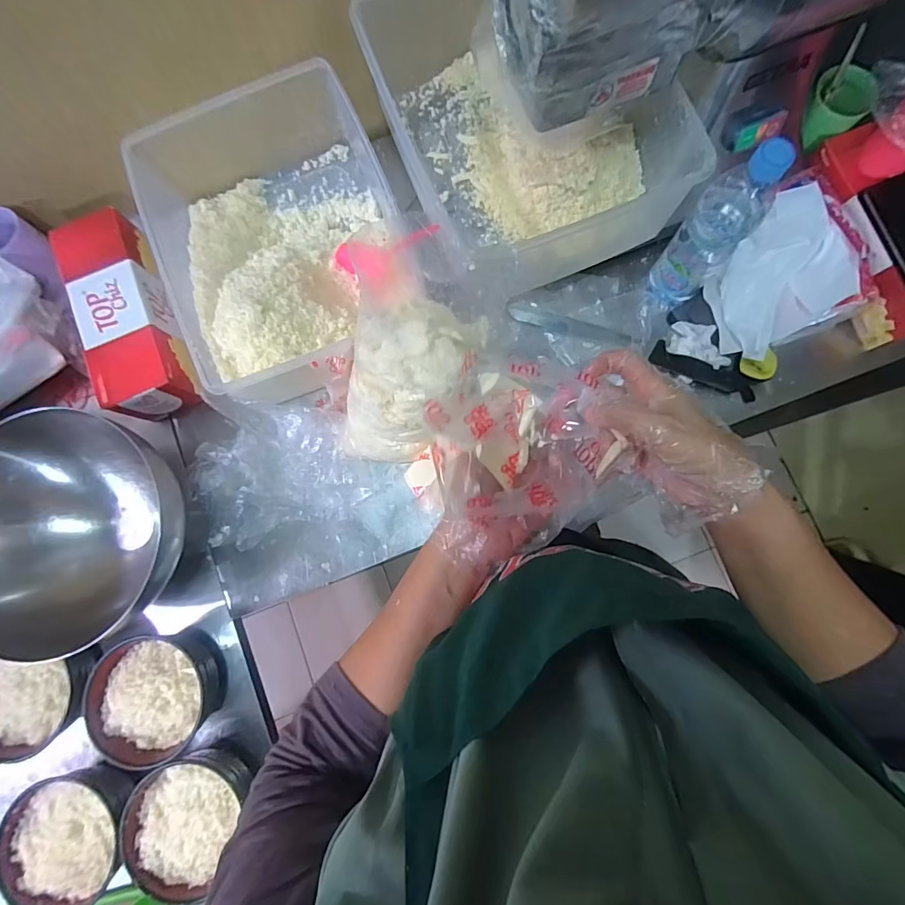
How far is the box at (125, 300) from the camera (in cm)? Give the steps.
Edges: (85, 215), (160, 419)
True size ≈ 29.3 cm
Apparent size = √((160 − 85)² + (419 − 215)²) = 217 px
Focal length ≈ 450 px
Depth = focal length × true size / apparent size = 450 × 29.3 / 217 = 60.8 cm
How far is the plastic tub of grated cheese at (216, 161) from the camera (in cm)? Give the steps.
Edges: (220, 94), (330, 382)
True size ≈ 40.9 cm
Apparent size = √((330 − 220)² + (382 − 94)²) = 308 px
Depth = focal length × true size / apparent size = 450 × 40.9 / 308 = 59.8 cm
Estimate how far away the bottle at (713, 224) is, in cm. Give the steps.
Edges: (792, 142), (653, 297)
True size ≈ 23.6 cm
Apparent size = √((792 − 653)² + (297 − 142)²) = 208 px
Depth = focal length × true size / apparent size = 450 × 23.6 / 208 = 51.1 cm
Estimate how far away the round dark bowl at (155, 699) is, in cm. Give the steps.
Edges: (84, 697), (225, 697)
True size ≈ 17.5 cm
Apparent size = 225 − 84 = 141 px
Depth = focal length × true size / apparent size = 450 × 17.5 / 141 = 55.9 cm
